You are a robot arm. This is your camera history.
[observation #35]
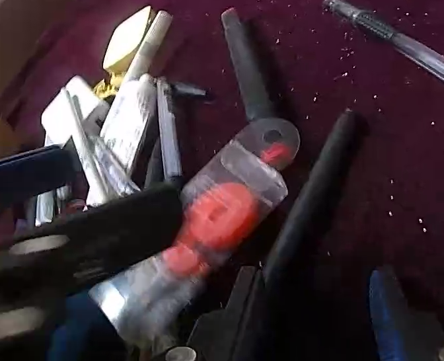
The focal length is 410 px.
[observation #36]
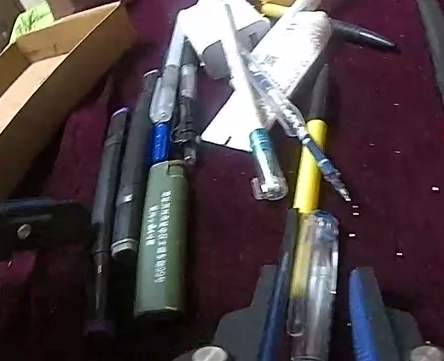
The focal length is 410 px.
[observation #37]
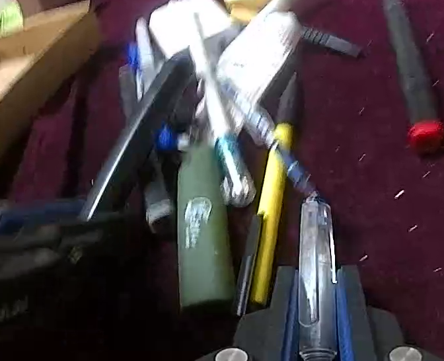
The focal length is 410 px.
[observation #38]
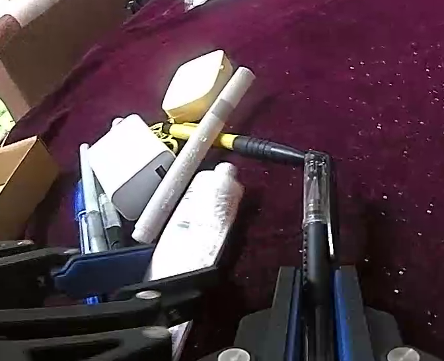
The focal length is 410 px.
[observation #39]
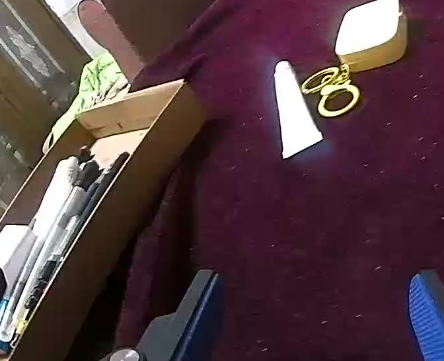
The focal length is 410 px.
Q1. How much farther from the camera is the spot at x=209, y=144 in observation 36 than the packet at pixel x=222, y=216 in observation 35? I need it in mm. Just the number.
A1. 58

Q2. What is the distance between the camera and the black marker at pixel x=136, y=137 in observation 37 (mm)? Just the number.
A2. 177

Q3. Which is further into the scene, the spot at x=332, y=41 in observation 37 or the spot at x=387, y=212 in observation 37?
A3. spot at x=332, y=41 in observation 37

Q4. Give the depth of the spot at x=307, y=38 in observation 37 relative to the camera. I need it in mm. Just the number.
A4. 234

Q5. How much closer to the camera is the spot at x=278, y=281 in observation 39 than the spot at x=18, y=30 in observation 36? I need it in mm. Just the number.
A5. 1947

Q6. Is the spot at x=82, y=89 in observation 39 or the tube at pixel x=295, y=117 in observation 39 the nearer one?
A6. tube at pixel x=295, y=117 in observation 39

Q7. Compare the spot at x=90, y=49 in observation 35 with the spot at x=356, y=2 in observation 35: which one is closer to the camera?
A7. spot at x=356, y=2 in observation 35

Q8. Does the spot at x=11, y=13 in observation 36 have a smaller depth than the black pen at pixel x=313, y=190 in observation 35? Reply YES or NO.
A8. NO

